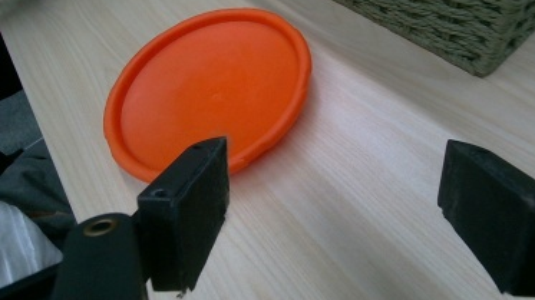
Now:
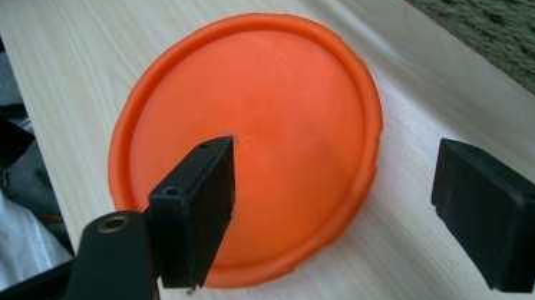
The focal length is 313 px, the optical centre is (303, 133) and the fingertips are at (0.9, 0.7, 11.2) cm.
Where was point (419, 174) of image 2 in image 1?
[349, 107]
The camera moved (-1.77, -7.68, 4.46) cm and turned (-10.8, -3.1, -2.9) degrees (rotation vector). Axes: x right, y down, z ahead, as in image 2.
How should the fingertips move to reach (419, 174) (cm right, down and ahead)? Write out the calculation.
Match in image 1: (349, 107)
Lens distortion: small
Without the rotation = (349, 107) rotated by (10.8, 3.1, 2.9) degrees = (371, 48)
Parallax in y = 48 - 174 = -126 px
Pixels from centre = 48 - 133 = -85 px
Depth = (focal length · move down - pixels from centre · move ahead) / parallax = (313 · (-7.68) - (-85) · 4.46) / (-126) = (-2403.84 - (-379.1)) / (-126) = -2024.74 / (-126) = 16.1 cm
Right of the camera = (x - centre x) · depth / focal length = (419 - 303) · 16.1 / 313 = 6.0 cm
Down from the camera = (y - centre y) · depth / focal length = (174 - 133) · 16.1 / 313 = 2.1 cm
Offset = (right, down, depth) - fingertips = (6.0, 2.1, 16.1) - (0.9, 0.7, 11.2) = (5.1, 1.4, 4.9) cm
Between the fingers? no
